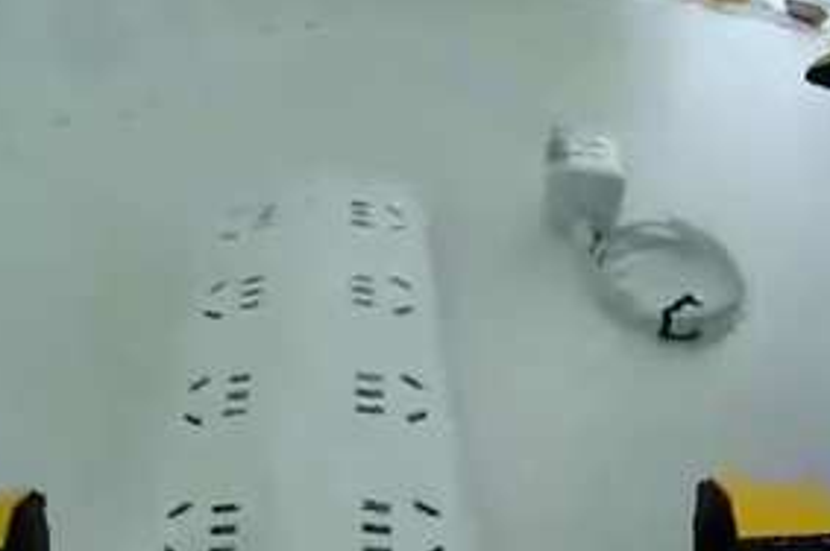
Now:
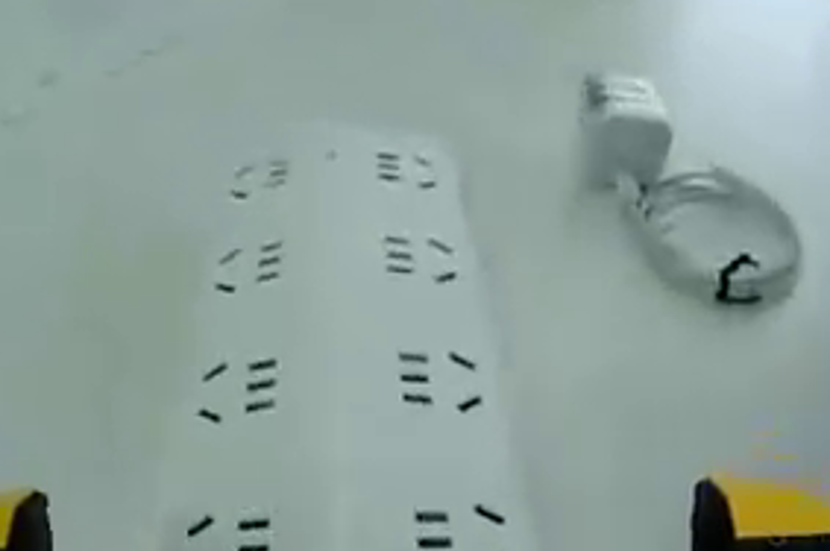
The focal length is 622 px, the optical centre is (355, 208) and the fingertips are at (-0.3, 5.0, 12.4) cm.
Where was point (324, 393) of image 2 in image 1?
[290, 404]
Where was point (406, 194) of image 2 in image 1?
[376, 238]
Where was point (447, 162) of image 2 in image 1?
[416, 209]
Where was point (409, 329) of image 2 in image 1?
[367, 353]
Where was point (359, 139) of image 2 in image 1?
[337, 187]
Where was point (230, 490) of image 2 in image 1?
[206, 481]
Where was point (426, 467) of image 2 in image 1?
[375, 467]
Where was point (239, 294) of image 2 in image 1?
[223, 320]
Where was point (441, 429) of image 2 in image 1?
[390, 436]
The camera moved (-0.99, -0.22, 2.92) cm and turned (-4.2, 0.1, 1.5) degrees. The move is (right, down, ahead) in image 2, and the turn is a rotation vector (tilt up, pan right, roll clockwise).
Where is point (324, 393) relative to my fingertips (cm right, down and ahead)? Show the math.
Same point in image 1: (290, 404)
Lens distortion: small
Corrected for the turn = (290, 404) rotated by (4.2, -0.1, -1.5) degrees = (295, 357)
Shift in y = 357 - 393 = -36 px
Pixels from centre = 357 - 208 = 149 px
Depth = (focal length × move down - pixels from centre × move ahead) / shift = (622 × (-0.22) - 149 × 2.92) / (-36) = (-136.84 - 435.08) / (-36) = -571.92 / (-36) = 15.9 cm
Right of the camera ≈ -0.8 cm
Down from the camera ≈ 4.9 cm
Offset = (right, down, depth) - fingertips = (-0.8, 4.9, 15.9) - (-0.3, 5.0, 12.4) = (-0.5, -0.1, 3.5) cm
Would the fingertips close on that exact spot? no
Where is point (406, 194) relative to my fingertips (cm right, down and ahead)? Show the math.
Same point in image 1: (376, 238)
Lens distortion: small
Corrected for the turn = (376, 238) rotated by (4.2, -0.1, -1.5) degrees = (375, 192)
Shift in x = 375 - 406 = -31 px
Pixels from centre = 375 - 355 = 20 px
Depth = (focal length × move right - pixels from centre × move ahead) / shift = (622 × (-0.99) - 20 × 2.92) / (-31) = (-615.78 - 58.4) / (-31) = -674.18 / (-31) = 21.7 cm
Right of the camera = (x - centre x) × depth / focal length = (406 - 355) × 21.7 / 622 = 1.8 cm
Down from the camera = (y - centre y) × depth / focal length = (194 - 208) × 21.7 / 622 = -0.5 cm
Offset = (right, down, depth) - fingertips = (1.8, -0.5, 21.7) - (-0.3, 5.0, 12.4) = (2.1, -5.5, 9.3) cm
Would the fingertips close on that exact spot? no
